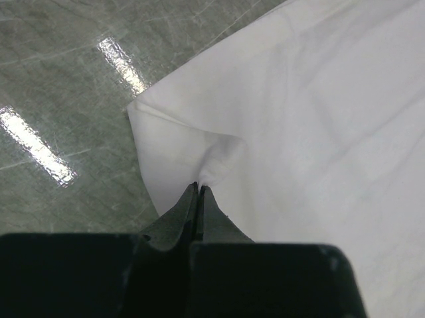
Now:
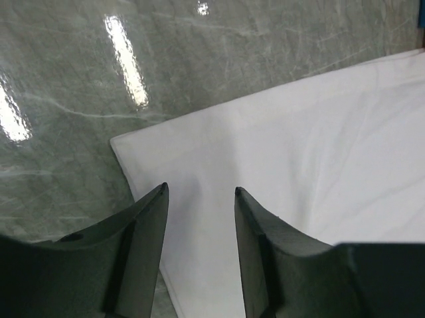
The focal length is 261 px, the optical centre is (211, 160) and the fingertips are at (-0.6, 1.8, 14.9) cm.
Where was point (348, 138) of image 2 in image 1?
[276, 99]
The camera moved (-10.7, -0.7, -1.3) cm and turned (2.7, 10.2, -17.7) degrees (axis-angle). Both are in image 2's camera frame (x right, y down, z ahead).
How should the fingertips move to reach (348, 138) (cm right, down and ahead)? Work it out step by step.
Same point in image 1: (276, 99)
Lens distortion: small
Corrected for the turn = (276, 99) rotated by (-2.7, -10.2, 17.7) degrees = (241, 128)
Parallax in x = 241 - 348 = -107 px
Pixels from centre = 241 - 211 = 30 px
Depth = (focal length · move right - pixels from centre · move ahead) / parallax = (261 · (-10.7) - 30 · (-1.3)) / (-107) = (-2792.7 - (-39)) / (-107) = -2753.7 / (-107) = 25.7 cm
Right of the camera ≈ 13.6 cm
Down from the camera ≈ -2.3 cm
From the fingertips = (right, down, depth) - fingertips = (13.6, -2.3, 25.7) - (-0.6, 1.8, 14.9) = (14.2, -4.1, 10.8) cm
Between the fingers? no
